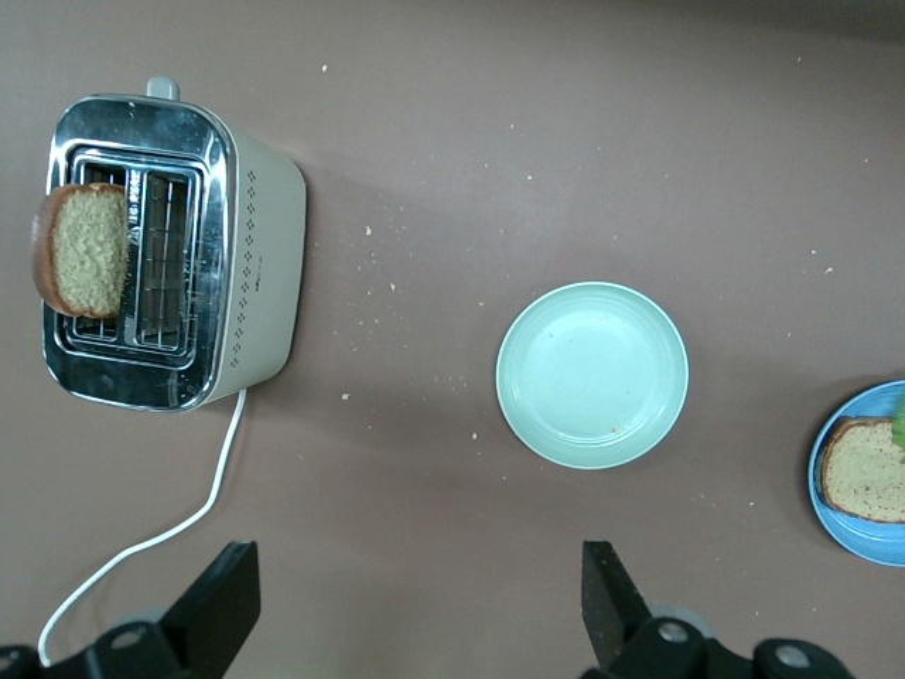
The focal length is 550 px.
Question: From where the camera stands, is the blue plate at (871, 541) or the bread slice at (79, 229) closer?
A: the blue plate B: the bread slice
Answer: B: the bread slice

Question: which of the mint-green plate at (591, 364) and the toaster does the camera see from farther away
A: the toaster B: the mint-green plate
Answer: B: the mint-green plate

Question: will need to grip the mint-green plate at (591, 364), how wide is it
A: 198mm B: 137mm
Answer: A: 198mm

